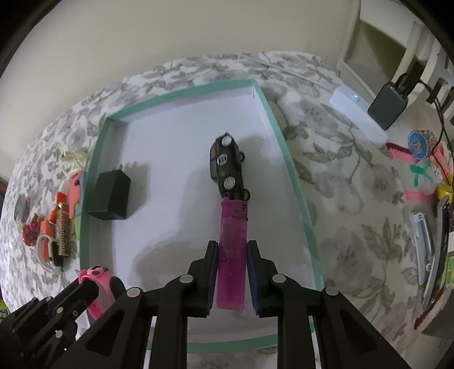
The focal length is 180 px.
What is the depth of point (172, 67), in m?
0.28
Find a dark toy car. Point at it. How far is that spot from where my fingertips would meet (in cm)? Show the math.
Where the fingertips would meet: at (231, 248), depth ≈ 12.9 cm
Dark toy car: at (227, 167), depth ≈ 14.7 cm
Ahead = object depth − fingertip depth = 14.7 − 12.9 = 1.8 cm
Right of the fingertips ≈ -0.4 cm
Down from the fingertips ≈ -6.4 cm
Total distance = √(ahead² + right² + down²) = √(1.8² + (-0.4)² + (-6.4)²) = 6.7 cm
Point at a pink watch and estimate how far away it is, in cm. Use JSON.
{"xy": [98, 280], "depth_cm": 9.5}
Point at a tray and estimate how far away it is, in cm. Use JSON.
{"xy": [292, 172], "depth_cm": 15.1}
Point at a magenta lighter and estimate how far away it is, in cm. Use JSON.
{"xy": [232, 236], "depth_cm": 12.0}
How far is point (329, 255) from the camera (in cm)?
14.8
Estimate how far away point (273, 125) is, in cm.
17.5
